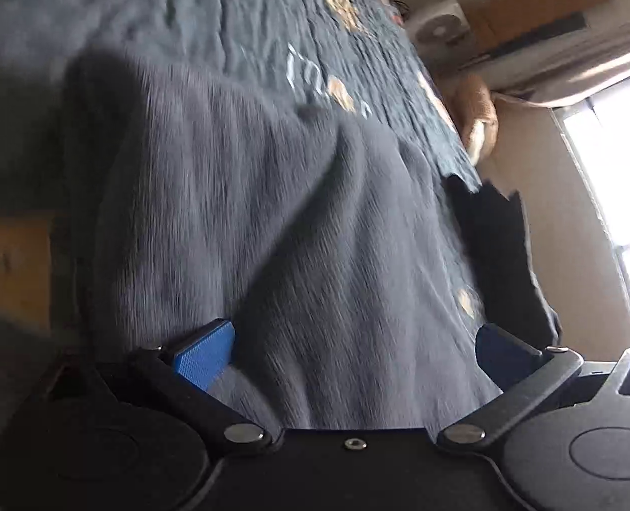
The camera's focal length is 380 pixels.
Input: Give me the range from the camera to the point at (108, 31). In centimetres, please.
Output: The camera is 16.9 centimetres from the point at (108, 31).
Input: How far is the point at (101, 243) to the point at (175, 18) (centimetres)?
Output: Roughly 20.2 centimetres in a straight line.
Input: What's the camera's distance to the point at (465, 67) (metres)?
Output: It's about 1.760 metres away.
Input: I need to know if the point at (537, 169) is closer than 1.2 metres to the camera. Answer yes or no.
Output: no
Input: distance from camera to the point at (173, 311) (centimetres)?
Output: Around 11.2 centimetres.
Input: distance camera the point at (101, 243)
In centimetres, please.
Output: The depth is 11.5 centimetres.
